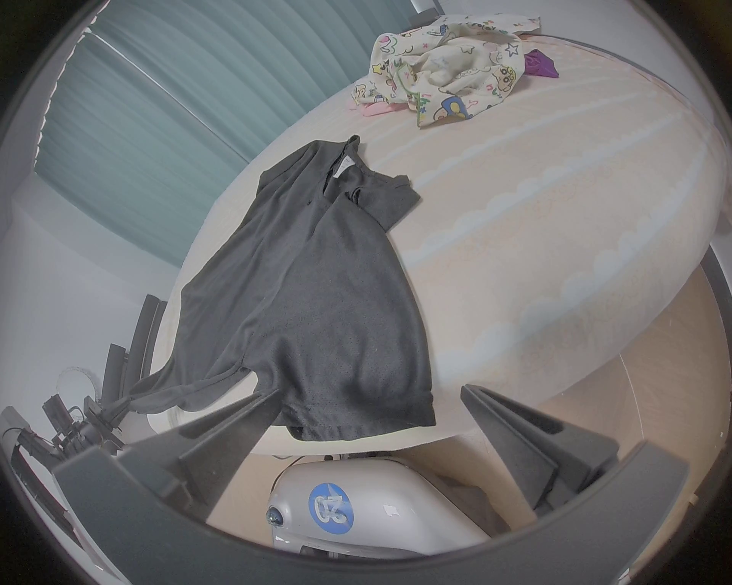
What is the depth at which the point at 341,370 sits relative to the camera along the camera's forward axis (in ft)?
0.388

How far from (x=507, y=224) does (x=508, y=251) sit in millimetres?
22

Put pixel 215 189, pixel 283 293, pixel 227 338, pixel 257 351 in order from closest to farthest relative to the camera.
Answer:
pixel 257 351, pixel 283 293, pixel 227 338, pixel 215 189

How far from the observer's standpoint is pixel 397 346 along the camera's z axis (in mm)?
113

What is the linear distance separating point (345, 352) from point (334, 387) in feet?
0.077

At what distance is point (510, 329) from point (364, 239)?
12.1 centimetres

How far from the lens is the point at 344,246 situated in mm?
159

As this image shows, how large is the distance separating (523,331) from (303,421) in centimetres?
14.4

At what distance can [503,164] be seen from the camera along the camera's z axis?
13.0 centimetres

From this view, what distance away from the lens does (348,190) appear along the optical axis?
0.686 ft

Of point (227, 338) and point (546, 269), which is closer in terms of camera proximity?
point (546, 269)

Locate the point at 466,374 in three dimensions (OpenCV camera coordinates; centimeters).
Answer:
(5.4, 4.4, 9.5)

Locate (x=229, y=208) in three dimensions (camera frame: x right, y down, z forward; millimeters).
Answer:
(-502, -309, 606)

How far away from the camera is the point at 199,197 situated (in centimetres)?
135.4

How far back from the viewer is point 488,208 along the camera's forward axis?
123 mm

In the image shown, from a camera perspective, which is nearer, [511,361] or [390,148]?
[511,361]

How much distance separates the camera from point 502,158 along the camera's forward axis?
0.133 meters

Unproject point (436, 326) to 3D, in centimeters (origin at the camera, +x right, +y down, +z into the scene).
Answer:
(4.2, 2.0, 11.1)

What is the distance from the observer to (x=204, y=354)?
0.244m

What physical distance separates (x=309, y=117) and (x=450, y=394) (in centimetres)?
115.1

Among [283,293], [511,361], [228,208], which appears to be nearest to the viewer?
[511,361]

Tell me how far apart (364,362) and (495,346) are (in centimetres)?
7.5

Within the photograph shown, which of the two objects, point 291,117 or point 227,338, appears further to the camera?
point 291,117
